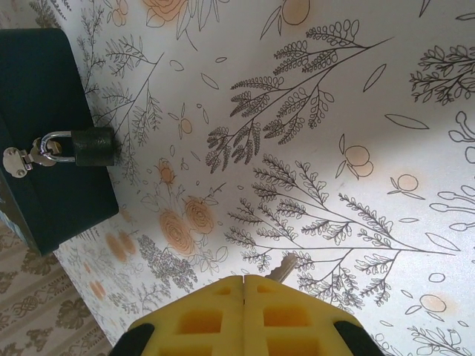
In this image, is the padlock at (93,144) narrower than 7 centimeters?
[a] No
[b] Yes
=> [b] Yes
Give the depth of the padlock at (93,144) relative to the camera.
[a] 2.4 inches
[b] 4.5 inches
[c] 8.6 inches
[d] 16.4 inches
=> [c] 8.6 inches
